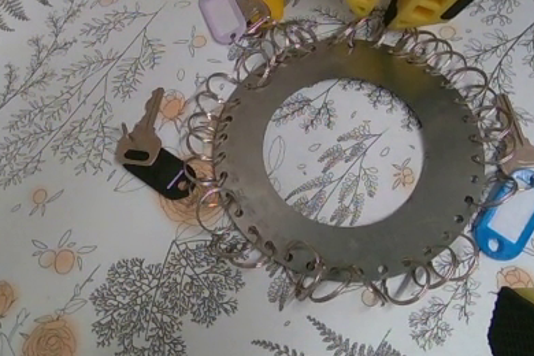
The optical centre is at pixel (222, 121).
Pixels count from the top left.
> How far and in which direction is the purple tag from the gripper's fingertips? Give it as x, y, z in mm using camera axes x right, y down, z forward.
(-3, -103, 246)
